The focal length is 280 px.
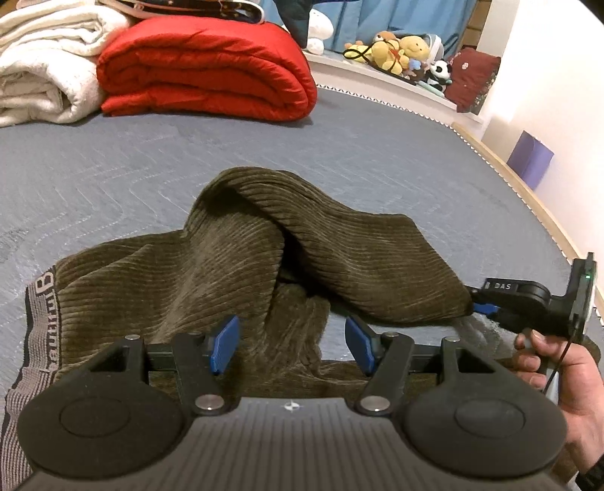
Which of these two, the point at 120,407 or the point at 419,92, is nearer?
the point at 120,407

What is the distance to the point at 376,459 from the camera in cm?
4.3

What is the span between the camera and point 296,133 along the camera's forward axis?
0.650 m

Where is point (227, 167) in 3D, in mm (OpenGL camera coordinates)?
(-122, 158, -486)

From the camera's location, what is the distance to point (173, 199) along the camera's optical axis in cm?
39.4

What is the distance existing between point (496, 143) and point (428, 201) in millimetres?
1130

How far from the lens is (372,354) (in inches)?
3.83

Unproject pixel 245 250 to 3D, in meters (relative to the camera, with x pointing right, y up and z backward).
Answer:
(-0.045, 0.003, -0.255)

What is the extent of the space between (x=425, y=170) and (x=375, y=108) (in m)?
0.519

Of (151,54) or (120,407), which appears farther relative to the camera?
(151,54)

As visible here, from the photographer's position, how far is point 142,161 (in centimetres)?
45.5

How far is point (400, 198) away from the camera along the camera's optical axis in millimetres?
535

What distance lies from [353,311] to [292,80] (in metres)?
0.546

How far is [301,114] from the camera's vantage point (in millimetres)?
661

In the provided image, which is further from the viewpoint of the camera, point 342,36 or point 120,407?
point 342,36

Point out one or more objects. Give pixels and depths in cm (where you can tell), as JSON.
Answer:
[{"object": "purple box", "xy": [530, 159]}, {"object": "grey-blue bed", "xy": [113, 170], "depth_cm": 42.0}, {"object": "folded red quilt", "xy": [207, 68], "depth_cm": 53.6}, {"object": "grey lettered waistband", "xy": [36, 324]}, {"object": "white blanket", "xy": [45, 64]}]

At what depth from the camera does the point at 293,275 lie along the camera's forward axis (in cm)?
30.1

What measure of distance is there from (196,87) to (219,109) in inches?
3.40
